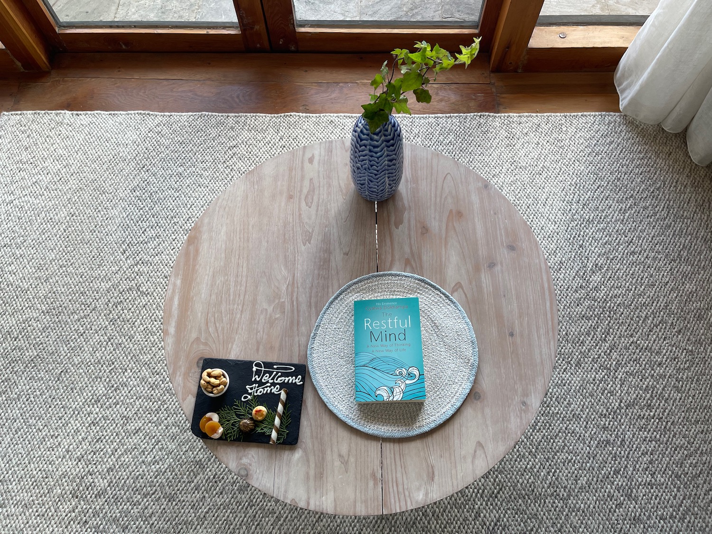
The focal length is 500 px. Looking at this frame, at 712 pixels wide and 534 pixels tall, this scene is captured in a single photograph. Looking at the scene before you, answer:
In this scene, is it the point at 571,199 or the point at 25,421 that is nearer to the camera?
the point at 25,421

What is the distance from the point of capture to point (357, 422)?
982 millimetres

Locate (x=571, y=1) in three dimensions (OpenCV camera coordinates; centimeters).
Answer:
(84, -104, 196)

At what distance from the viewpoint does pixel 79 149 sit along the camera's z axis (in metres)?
1.90

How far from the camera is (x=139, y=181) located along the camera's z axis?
1.82m

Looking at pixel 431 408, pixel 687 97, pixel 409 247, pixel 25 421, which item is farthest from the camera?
pixel 687 97

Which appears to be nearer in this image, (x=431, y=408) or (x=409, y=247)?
(x=431, y=408)

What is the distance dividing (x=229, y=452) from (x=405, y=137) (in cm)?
130

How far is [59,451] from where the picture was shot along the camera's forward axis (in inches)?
55.4

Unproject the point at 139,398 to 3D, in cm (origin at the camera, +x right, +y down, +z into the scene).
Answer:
(-64, 38, 147)

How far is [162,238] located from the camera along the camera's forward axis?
1.71 meters

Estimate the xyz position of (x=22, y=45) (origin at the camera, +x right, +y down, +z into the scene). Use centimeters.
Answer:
(-133, -88, 199)

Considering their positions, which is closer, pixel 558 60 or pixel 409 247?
pixel 409 247

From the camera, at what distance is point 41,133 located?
1.93 meters

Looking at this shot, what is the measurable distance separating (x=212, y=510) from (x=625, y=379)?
1.23 metres

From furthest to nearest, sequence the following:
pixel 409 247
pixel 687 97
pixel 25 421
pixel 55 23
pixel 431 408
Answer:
pixel 55 23 → pixel 687 97 → pixel 25 421 → pixel 409 247 → pixel 431 408

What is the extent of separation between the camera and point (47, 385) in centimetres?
149

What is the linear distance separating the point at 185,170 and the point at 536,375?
1410 mm

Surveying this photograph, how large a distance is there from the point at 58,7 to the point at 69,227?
0.99m

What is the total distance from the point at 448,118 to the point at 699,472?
1.40m

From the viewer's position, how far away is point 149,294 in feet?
5.30

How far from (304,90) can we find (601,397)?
1.55m

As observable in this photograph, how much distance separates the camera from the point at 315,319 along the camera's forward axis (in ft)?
3.59
